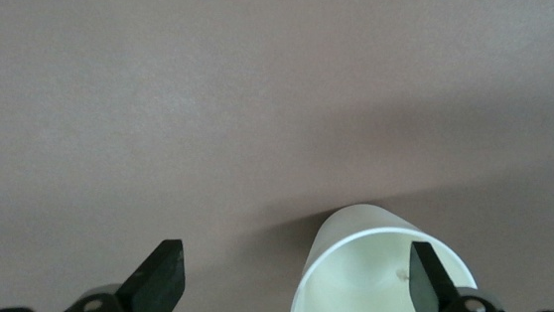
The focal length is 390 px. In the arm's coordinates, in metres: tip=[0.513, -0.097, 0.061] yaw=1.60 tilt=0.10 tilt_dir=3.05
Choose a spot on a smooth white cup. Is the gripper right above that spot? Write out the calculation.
Smooth white cup: at (351, 306)
Going straight down, the gripper lands at: (296, 263)
Error right in the picture ≈ 0.028 m
Error up in the picture ≈ -0.047 m
Picture right, in the arm's axes = (cos(yaw), sin(yaw)) = (cos(1.60), sin(1.60)) = (-0.029, 1.000)
Picture up, in the arm's axes = (-sin(yaw), cos(yaw)) = (-1.000, -0.029)
Move = error right * picture right + error up * picture up = 0.028 * (-0.029, 1.000) + (-0.047) * (-1.000, -0.029) = (0.046, 0.029) m
New position = tip + move = (0.513, -0.097) + (0.046, 0.029) = (0.559, -0.068) m
Length of the move = sqrt(0.046^2 + 0.029^2) = 0.054 m
Lined up (within 0.02 m)? 0.054 >= 0.02, so no
